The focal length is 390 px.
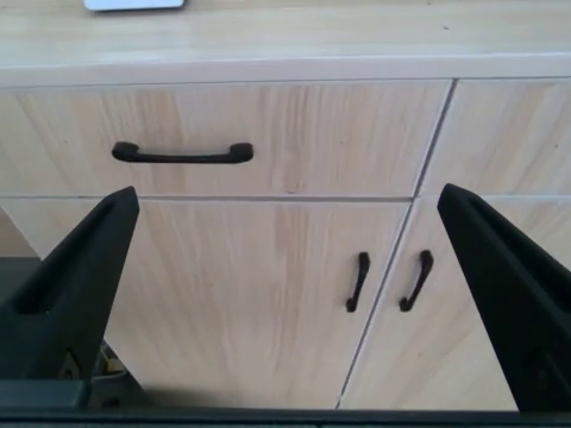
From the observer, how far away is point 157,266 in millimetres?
507

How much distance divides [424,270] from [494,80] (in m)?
0.234

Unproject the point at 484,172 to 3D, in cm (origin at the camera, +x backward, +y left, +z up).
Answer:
(-41.9, -20.6, 4.3)

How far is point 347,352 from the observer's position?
27.64 inches

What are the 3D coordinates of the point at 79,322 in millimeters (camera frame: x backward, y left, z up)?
(-77, 43, -22)

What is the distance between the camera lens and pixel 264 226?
1.509ft

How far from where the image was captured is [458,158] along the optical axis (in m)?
0.399

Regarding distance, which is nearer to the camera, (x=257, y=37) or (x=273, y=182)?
(x=257, y=37)

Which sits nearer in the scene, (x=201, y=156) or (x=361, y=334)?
(x=201, y=156)

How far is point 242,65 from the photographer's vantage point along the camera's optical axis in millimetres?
305

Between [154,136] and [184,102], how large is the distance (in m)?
0.051

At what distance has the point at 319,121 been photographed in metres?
0.351

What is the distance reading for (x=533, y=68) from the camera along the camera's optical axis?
0.320 m

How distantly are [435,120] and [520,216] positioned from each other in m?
0.218

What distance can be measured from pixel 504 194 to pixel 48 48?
480mm

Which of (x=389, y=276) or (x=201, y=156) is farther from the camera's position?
(x=389, y=276)

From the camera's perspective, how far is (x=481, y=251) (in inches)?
4.08

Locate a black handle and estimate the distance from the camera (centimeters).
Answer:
(182, 158), 36.1 centimeters
